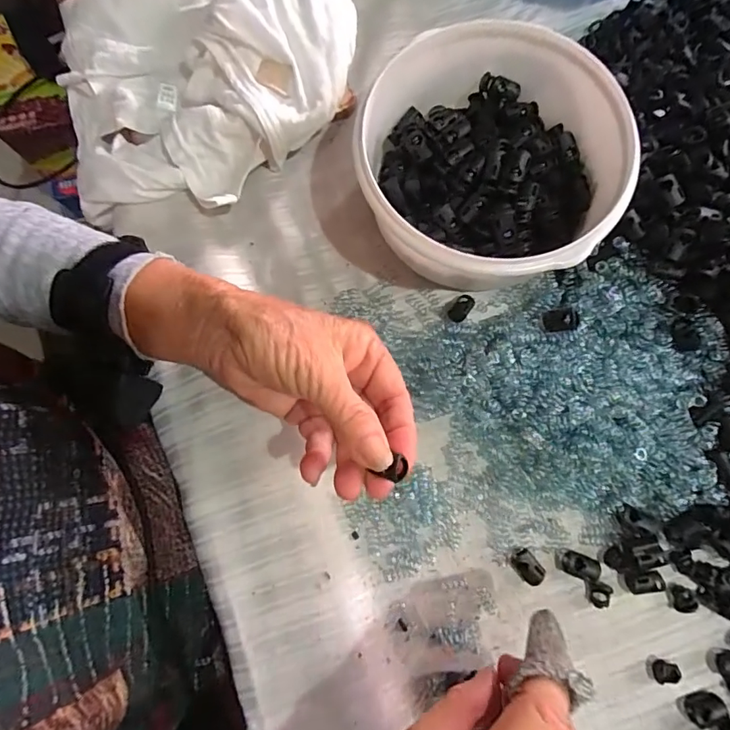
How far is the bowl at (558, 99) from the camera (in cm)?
30.8
